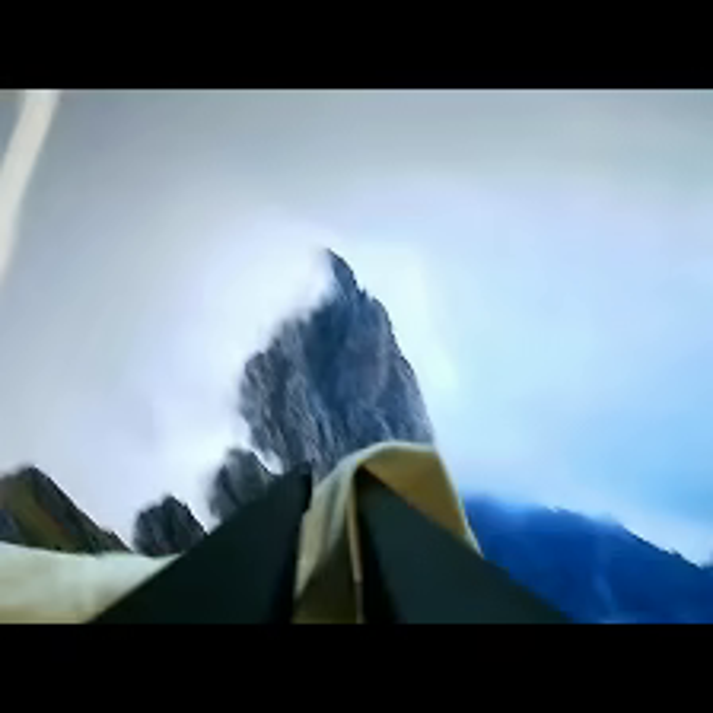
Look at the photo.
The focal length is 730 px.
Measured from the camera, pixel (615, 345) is 425 mm away.
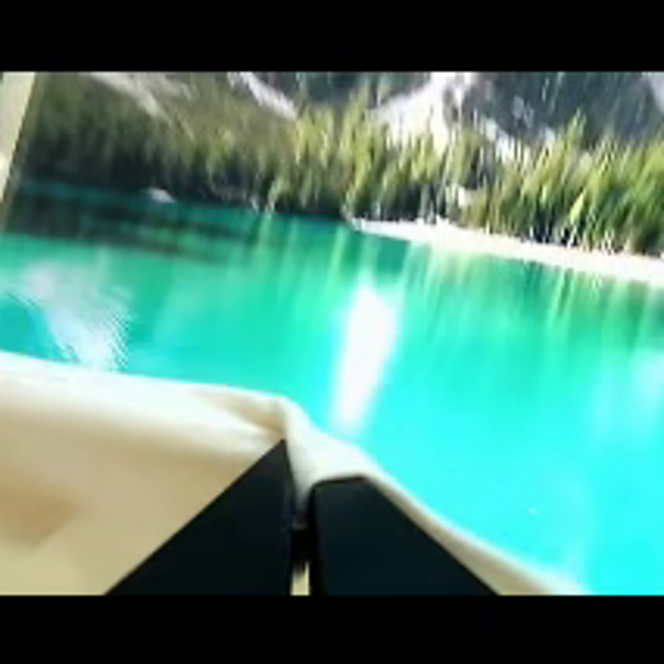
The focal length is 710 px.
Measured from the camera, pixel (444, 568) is 104 mm away.
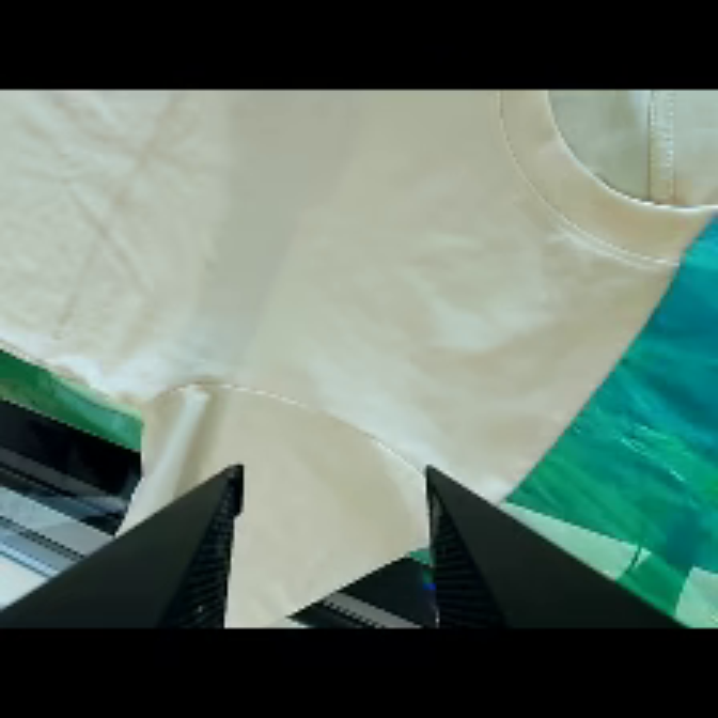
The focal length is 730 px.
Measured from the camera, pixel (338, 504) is 434 mm away.
